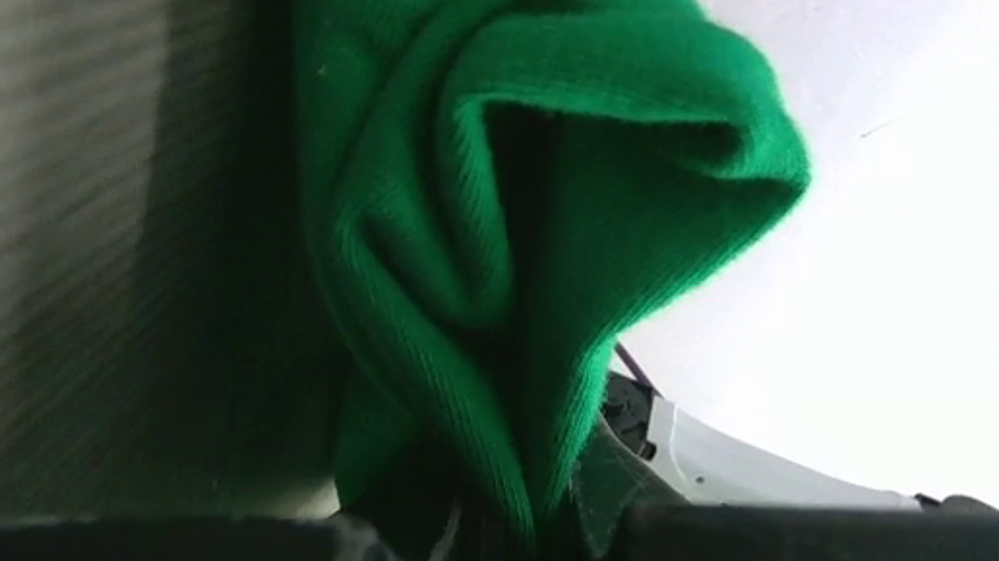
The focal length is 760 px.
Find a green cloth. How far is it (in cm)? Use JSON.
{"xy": [541, 149], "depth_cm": 9.9}
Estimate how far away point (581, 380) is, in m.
0.092
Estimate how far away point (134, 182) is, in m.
0.069
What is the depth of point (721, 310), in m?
0.822
